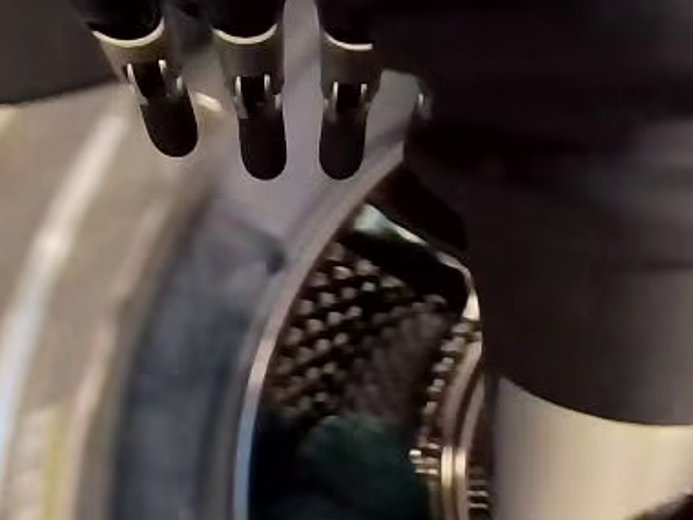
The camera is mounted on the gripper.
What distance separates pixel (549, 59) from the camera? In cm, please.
6.4cm
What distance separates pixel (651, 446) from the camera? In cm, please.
9.2cm
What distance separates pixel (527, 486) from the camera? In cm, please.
10.9cm
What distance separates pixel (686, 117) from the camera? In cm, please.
6.2cm
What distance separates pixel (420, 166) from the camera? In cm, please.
9.0cm
